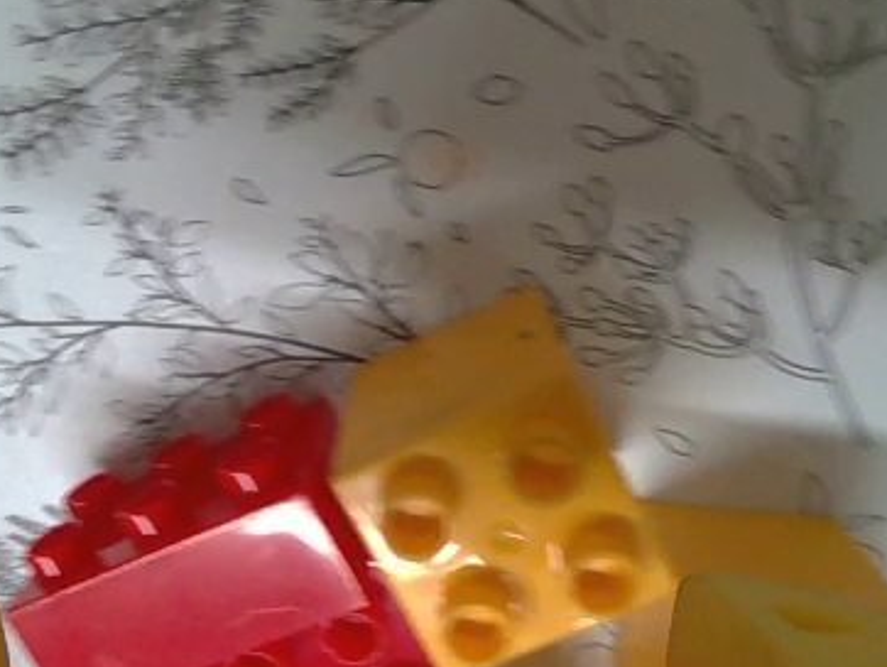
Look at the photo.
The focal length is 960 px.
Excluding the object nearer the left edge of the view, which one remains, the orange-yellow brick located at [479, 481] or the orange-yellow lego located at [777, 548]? the orange-yellow lego
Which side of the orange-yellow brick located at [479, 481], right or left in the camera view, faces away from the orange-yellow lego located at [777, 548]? left
